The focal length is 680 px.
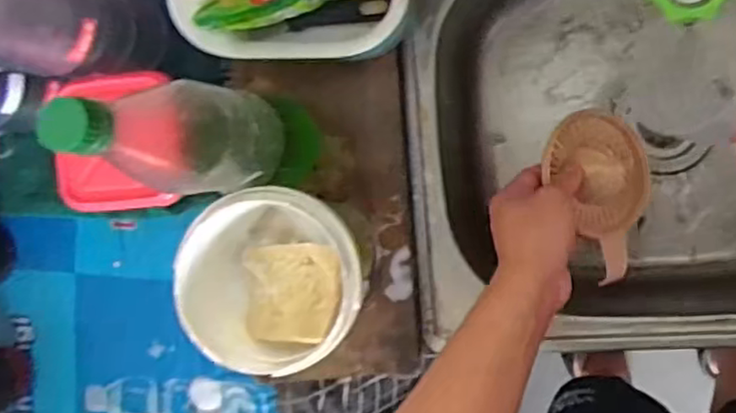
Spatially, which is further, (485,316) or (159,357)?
(159,357)

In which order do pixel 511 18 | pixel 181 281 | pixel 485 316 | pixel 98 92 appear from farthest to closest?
pixel 511 18 > pixel 98 92 > pixel 181 281 > pixel 485 316

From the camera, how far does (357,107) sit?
0.616 metres

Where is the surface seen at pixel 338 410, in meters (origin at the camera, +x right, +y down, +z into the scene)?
(-0.022, 0.207, 0.738)

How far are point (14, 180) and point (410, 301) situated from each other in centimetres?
42.4

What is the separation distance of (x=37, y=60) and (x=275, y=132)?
182mm

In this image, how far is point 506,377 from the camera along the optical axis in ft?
1.455

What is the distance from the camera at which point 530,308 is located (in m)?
0.463

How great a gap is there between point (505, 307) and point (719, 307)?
387mm

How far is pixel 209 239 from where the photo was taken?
55.1cm

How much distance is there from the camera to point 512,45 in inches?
28.52

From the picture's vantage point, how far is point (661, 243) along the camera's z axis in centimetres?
69.4

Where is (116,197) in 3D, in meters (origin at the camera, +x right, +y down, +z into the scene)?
(-0.197, -0.010, 0.614)

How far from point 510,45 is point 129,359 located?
19.84 inches

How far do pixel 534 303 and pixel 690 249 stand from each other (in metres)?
0.316

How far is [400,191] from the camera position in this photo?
2.046 feet

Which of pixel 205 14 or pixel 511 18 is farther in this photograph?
pixel 511 18

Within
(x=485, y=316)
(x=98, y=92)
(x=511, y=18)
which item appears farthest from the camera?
(x=511, y=18)

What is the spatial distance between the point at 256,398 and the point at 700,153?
0.507 meters

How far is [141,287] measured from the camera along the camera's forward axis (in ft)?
2.437

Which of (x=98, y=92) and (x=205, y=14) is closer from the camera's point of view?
(x=205, y=14)

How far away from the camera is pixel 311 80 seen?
624 mm

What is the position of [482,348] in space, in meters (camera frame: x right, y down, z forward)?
(0.077, 0.092, 0.443)
